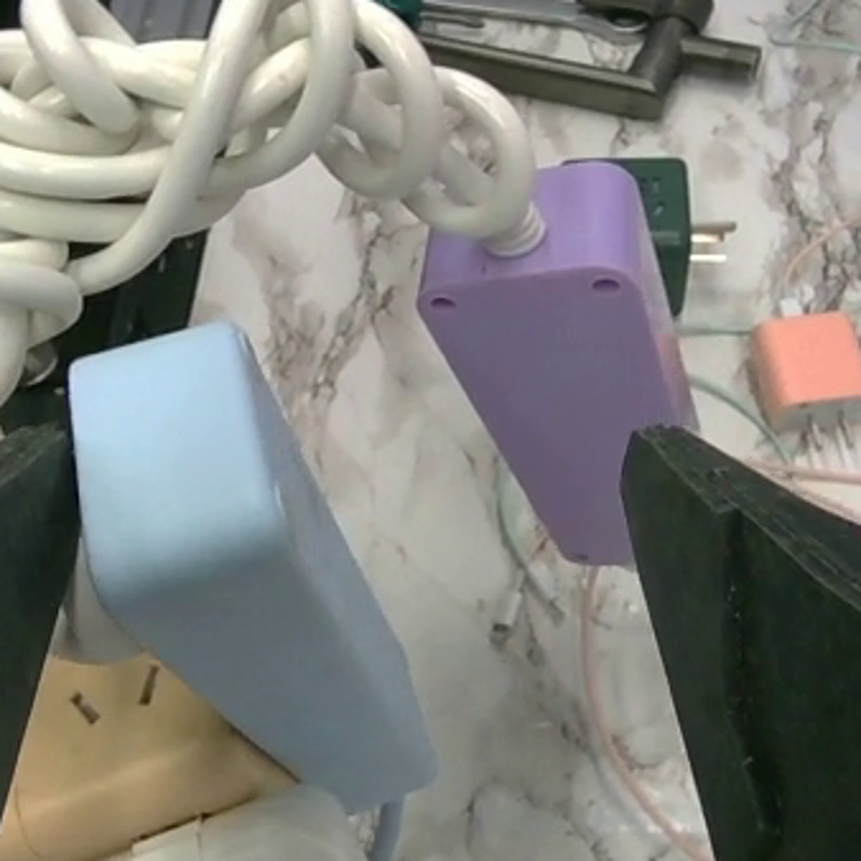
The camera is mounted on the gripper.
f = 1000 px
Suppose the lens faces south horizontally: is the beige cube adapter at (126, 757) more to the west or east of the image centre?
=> east
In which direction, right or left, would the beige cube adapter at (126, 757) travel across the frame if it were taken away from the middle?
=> left
